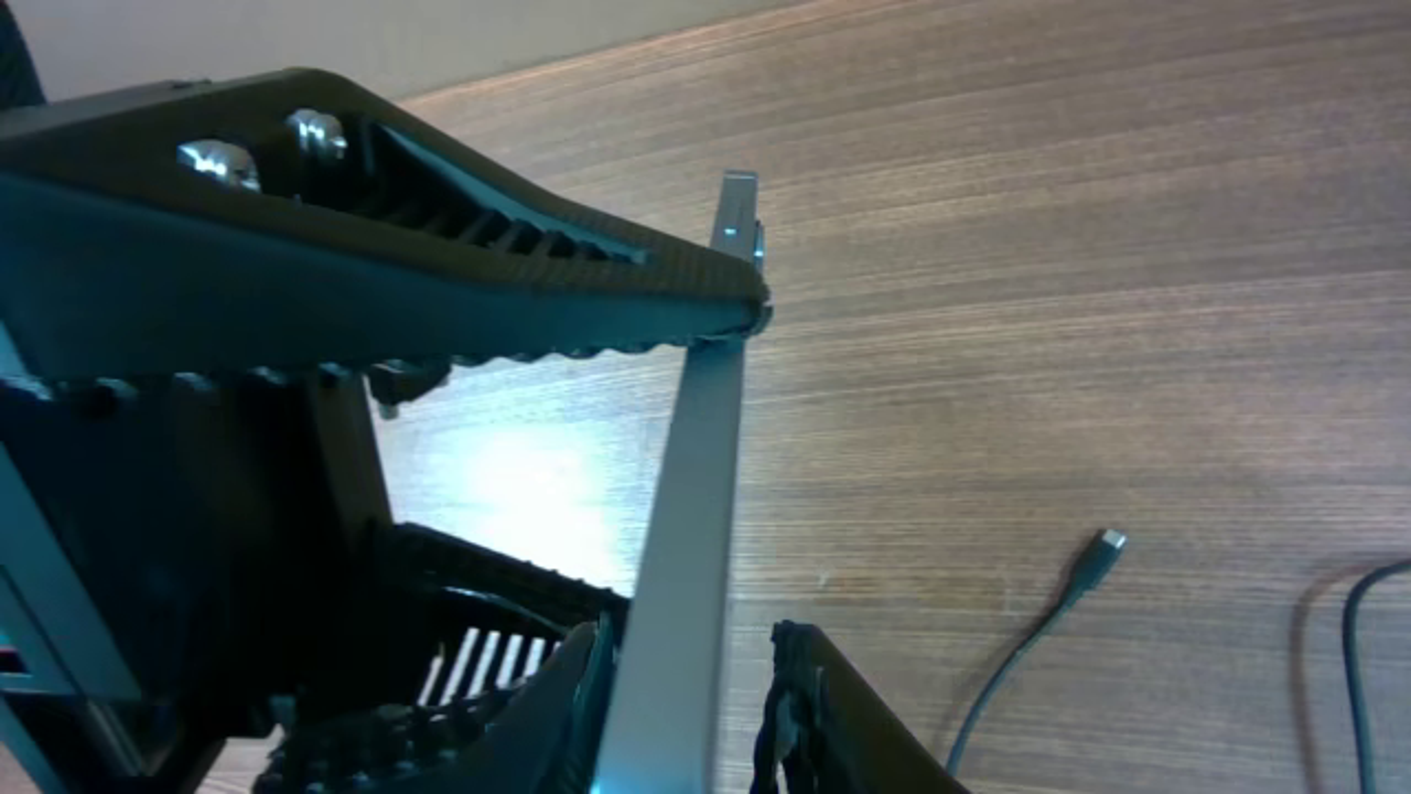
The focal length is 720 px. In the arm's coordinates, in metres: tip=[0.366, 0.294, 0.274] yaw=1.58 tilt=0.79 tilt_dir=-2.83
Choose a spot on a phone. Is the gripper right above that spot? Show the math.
Phone: pixel (704, 442)
Where the gripper would land: (697, 657)
Offset right in the picture ~ 0.005 m
Offset up in the picture ~ 0.026 m
Picture right, in the arm's axes = (cos(yaw), sin(yaw)) = (cos(1.58), sin(1.58)) = (-0.009, 1.000)
Picture up, in the arm's axes = (-sin(yaw), cos(yaw)) = (-1.000, -0.009)
Move = offset right * picture right + offset up * picture up = 0.005 * (-0.009, 1.000) + 0.026 * (-1.000, -0.009) = (-0.026, 0.005) m
Target = tip + move = (0.366, 0.294) + (-0.026, 0.005) = (0.340, 0.299) m
Distance to move = sqrt((-0.026)**2 + 0.005**2) = 0.026 m
Lined up (within 0.02 m)? 0.026 >= 0.02, so no
